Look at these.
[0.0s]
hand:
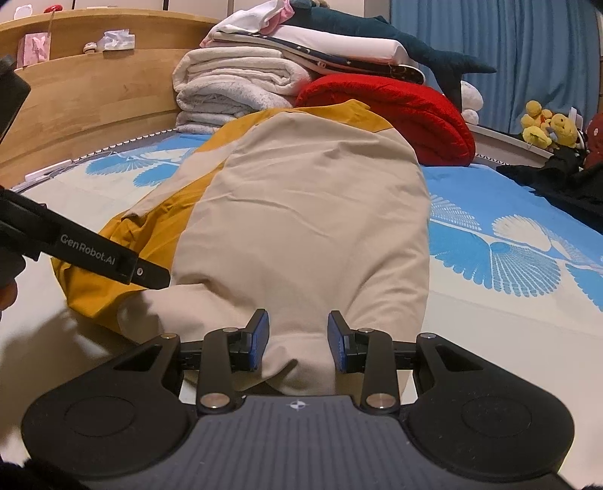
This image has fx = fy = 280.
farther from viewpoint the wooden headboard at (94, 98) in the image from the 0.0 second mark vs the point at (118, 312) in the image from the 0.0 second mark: wooden headboard at (94, 98) in the image from the 0.0 second mark
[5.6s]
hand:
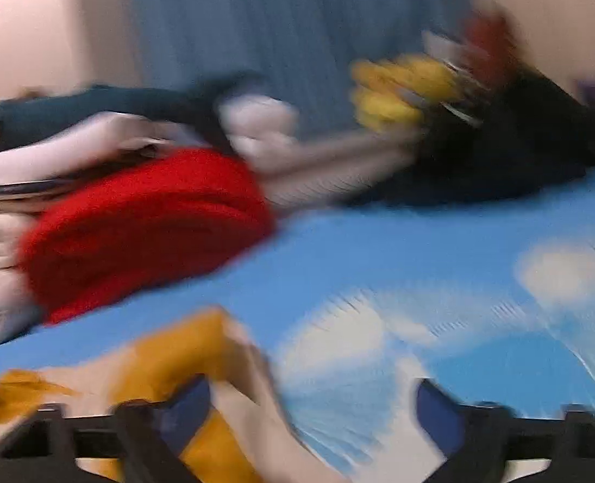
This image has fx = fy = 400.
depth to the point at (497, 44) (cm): 117.1
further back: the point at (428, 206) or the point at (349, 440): point at (428, 206)
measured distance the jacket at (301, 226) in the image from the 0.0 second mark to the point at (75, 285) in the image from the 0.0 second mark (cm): 17.7
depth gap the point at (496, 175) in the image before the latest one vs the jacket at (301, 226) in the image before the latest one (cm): 55.6
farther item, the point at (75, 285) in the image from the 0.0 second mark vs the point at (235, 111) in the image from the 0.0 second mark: point at (235, 111) in the image from the 0.0 second mark
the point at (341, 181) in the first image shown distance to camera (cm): 21.0
